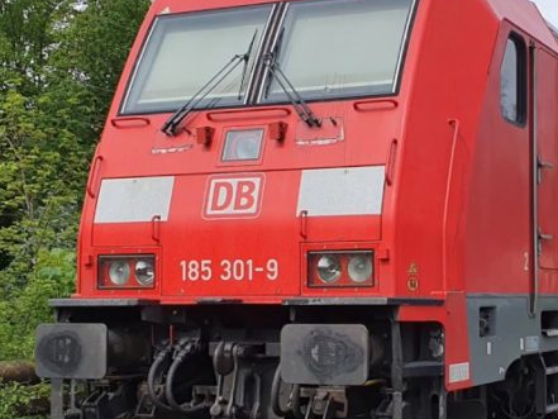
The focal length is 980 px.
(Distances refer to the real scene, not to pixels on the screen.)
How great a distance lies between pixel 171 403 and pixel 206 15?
8.97 ft

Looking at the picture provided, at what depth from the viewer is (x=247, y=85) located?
6.47 metres

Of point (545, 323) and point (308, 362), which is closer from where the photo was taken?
point (308, 362)

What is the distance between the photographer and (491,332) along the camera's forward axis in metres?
6.19

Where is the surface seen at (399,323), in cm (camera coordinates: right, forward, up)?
(67, 539, -63)

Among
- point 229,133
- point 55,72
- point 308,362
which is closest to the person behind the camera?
point 308,362

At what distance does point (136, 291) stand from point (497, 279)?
233cm

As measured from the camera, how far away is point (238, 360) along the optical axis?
19.1ft

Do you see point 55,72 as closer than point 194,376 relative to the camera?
No

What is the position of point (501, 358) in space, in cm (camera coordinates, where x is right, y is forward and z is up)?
(146, 630, -98)

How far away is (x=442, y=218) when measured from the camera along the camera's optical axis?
5.77 metres

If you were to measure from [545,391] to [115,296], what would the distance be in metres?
3.39

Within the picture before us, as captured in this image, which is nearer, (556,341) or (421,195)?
(421,195)

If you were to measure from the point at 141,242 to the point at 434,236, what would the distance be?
1.90 m

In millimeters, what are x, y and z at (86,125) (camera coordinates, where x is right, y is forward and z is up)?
(-4288, 23110, 1882)

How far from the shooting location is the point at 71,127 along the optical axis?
2405cm

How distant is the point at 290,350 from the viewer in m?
5.33

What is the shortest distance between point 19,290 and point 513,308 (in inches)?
203

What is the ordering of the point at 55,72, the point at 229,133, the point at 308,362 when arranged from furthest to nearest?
the point at 55,72 → the point at 229,133 → the point at 308,362

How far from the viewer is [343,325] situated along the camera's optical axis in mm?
5204

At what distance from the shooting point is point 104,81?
34.1m

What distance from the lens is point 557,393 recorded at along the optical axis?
303 inches

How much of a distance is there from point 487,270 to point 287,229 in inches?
53.3
